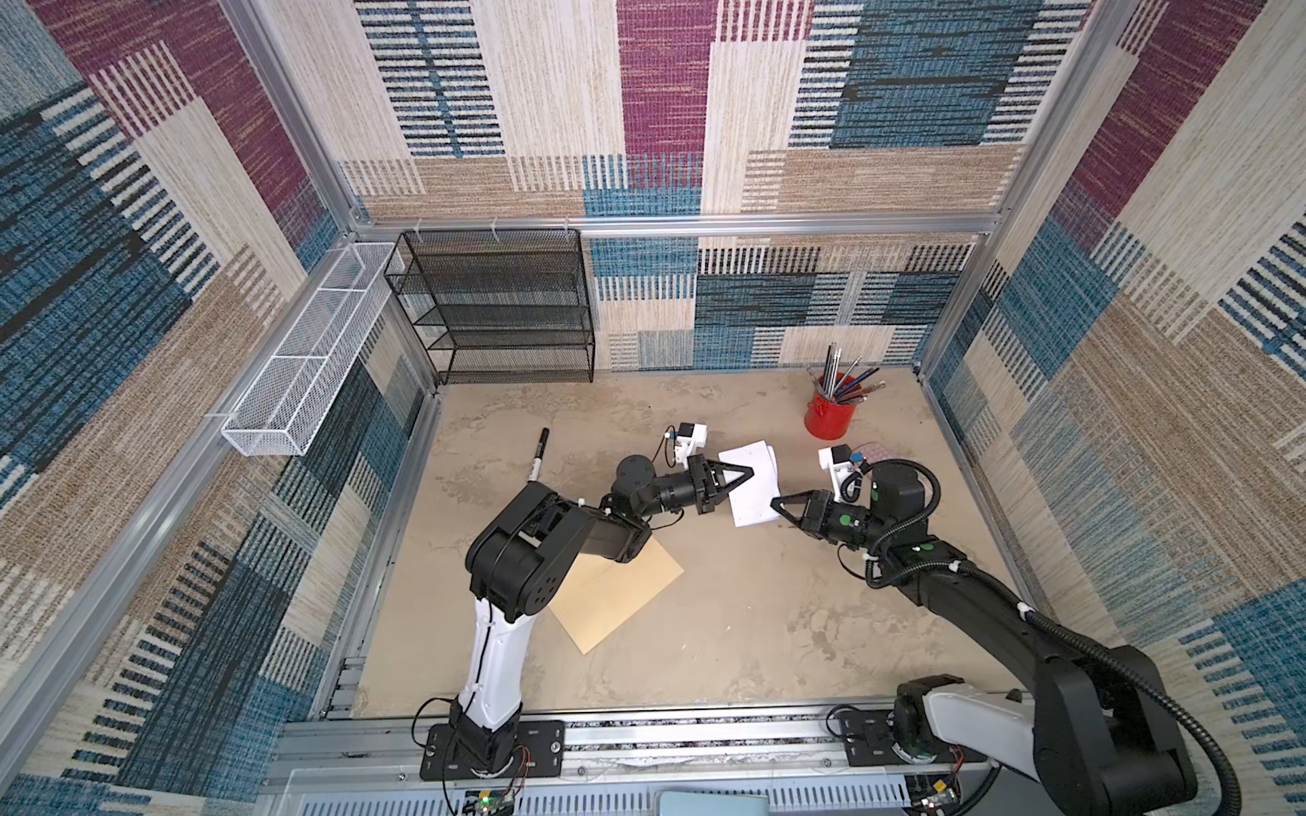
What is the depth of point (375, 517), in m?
1.032
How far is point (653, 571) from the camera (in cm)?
92.6
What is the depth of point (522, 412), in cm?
116.3
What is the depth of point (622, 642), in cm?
84.5
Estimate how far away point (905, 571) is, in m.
0.638
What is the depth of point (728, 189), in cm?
92.2
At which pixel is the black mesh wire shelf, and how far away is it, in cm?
(483, 300), 110.9 cm
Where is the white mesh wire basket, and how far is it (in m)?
(284, 406), 0.715 m
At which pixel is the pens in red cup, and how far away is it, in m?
(842, 385), 1.068 m
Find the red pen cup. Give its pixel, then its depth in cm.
(826, 417), 106.6 cm
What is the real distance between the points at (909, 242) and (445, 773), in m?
1.199
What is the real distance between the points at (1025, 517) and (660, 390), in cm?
75.7
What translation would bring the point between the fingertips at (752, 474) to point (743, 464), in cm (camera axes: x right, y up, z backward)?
-1.5, 1.6, -0.5
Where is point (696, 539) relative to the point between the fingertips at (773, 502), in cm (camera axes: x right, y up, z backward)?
-11.5, -8.8, -12.1
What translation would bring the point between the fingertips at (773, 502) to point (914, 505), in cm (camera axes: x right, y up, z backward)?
14.2, 2.2, 17.6
